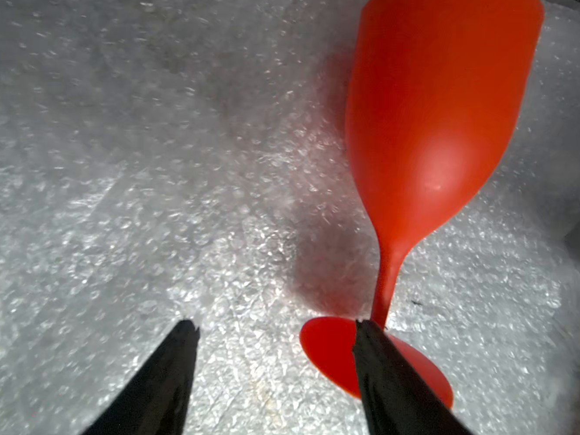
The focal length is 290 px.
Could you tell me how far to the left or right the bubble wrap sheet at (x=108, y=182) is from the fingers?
Looks like 0.094 m to the left.

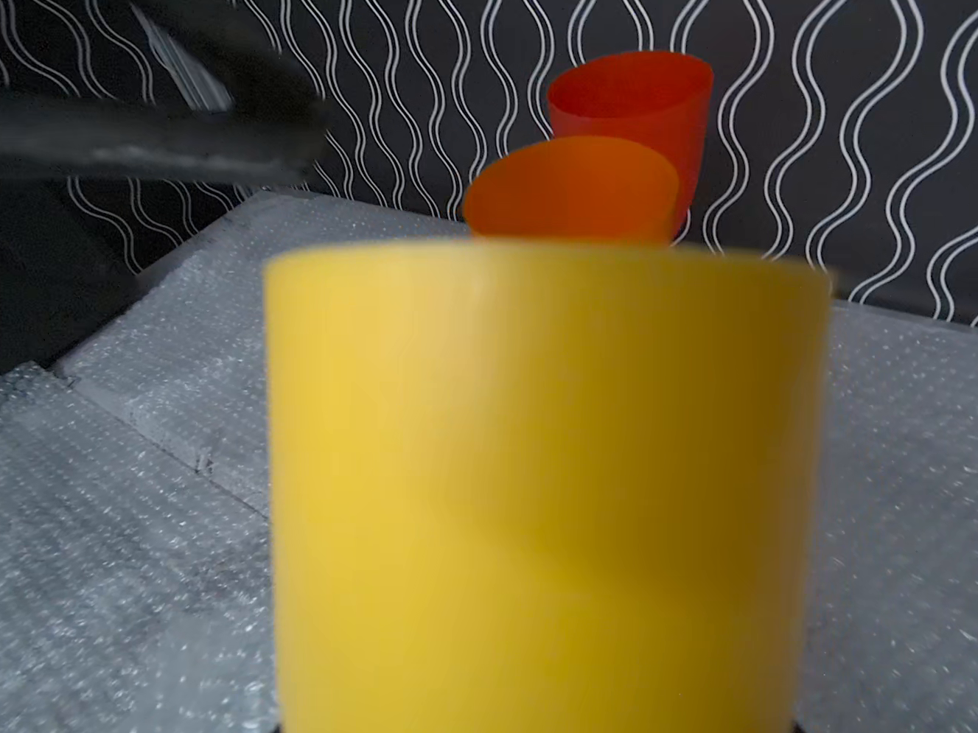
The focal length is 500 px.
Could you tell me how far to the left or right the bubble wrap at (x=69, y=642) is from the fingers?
Looks like 0.275 m to the left.

